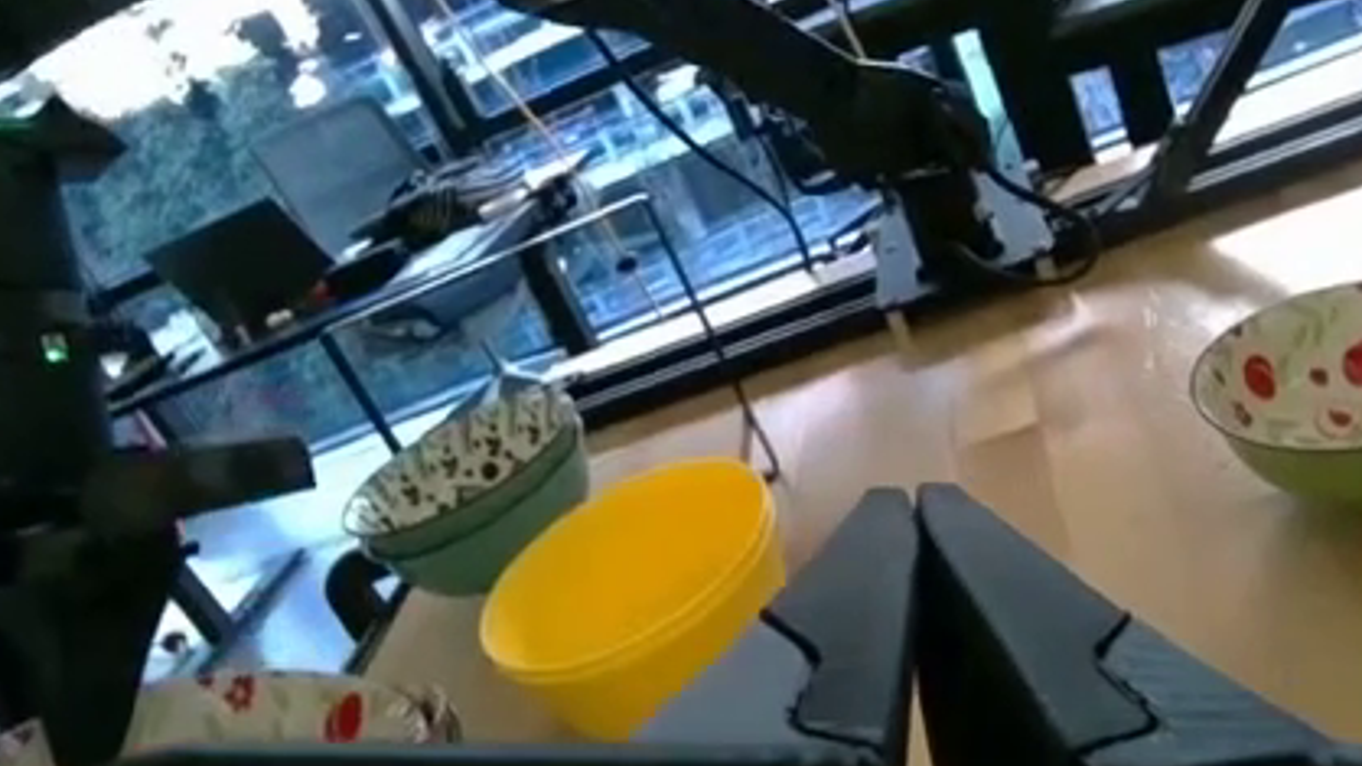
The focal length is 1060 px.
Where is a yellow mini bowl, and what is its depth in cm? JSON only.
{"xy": [640, 585], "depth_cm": 43.5}
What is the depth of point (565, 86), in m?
3.201
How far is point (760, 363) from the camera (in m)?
0.768
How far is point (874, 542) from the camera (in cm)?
8.7
